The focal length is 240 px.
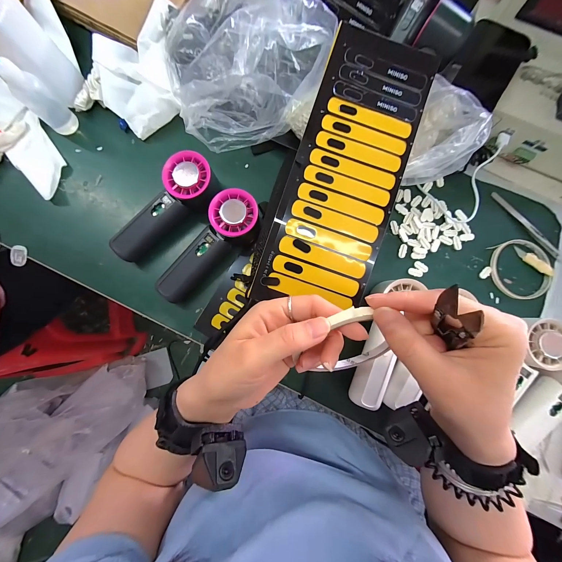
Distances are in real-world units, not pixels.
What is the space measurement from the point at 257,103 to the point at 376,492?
457 mm

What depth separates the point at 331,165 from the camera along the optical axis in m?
0.25

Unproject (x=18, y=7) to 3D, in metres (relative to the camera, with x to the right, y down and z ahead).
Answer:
(-0.287, -0.299, 0.262)

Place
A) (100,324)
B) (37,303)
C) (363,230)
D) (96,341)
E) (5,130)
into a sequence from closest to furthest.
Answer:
1. (363,230)
2. (5,130)
3. (37,303)
4. (96,341)
5. (100,324)

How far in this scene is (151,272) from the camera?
1.068 ft

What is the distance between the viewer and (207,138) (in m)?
0.30

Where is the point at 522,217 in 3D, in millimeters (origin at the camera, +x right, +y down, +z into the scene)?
(348, -91, 346)

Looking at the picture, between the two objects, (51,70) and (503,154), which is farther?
(503,154)

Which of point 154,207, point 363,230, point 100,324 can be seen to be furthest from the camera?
point 100,324

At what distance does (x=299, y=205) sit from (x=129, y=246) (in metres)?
0.21

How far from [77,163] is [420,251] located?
0.49 metres

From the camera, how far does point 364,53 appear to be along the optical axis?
0.26 meters

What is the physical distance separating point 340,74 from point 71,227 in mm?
378

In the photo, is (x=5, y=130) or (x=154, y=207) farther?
(x=5, y=130)

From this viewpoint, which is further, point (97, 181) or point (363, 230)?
point (97, 181)

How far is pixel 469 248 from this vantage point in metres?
0.34

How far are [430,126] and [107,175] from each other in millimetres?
430

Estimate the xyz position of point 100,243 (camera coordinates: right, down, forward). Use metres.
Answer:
(-0.242, -0.050, 0.321)

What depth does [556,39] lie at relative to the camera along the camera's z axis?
31.1 centimetres

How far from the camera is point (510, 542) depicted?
21.8 cm

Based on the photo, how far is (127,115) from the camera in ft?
1.09

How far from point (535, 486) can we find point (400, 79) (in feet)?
1.69

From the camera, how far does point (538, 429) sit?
285 mm
